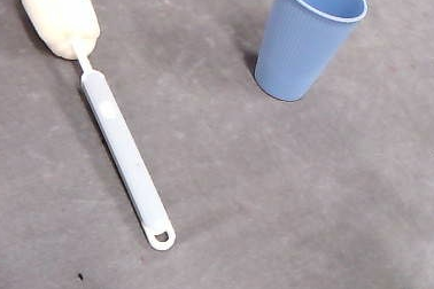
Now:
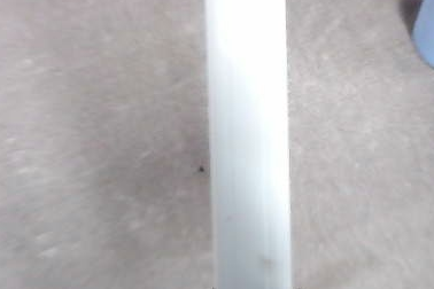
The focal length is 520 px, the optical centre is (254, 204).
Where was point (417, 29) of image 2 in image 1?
[257, 69]
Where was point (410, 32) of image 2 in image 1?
[253, 73]
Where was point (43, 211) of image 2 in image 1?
out of view
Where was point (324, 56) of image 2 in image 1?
[194, 81]
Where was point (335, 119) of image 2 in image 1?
[206, 119]
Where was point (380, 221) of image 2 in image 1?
[245, 185]
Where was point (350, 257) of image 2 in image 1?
[226, 206]
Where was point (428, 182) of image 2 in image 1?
[276, 163]
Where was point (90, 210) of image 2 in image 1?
[6, 163]
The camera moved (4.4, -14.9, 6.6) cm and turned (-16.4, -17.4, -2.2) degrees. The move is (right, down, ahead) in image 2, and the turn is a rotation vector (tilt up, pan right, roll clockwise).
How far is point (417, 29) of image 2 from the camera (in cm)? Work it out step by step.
Match in image 1: (257, 69)
Lens distortion: small
With the camera's turn undone = (257, 69) rotated by (16.4, 17.4, 2.2) degrees = (443, -119)
Parallax in y = -119 − 29 = -148 px
Pixels from centre = -119 − 204 = -323 px
Depth = (focal length × move down − pixels from centre × move ahead) ÷ parallax = (520 × (-14.9) − (-323) × 6.6) ÷ (-148) = (-7748 − (-2131.8)) ÷ (-148) = -5616.2 ÷ (-148) = 37.9 cm
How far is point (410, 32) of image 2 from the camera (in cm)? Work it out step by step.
Match in image 1: (253, 73)
Lens distortion: small
With the camera's turn undone = (253, 73) rotated by (16.4, 17.4, 2.2) degrees = (437, -113)
Parallax in y = -113 − 32 = -145 px
Pixels from centre = -113 − 204 = -317 px
Depth = (focal length × move down − pixels from centre × move ahead) ÷ parallax = (520 × (-14.9) − (-317) × 6.6) ÷ (-145) = (-7748 − (-2092.2)) ÷ (-145) = -5655.8 ÷ (-145) = 39.0 cm
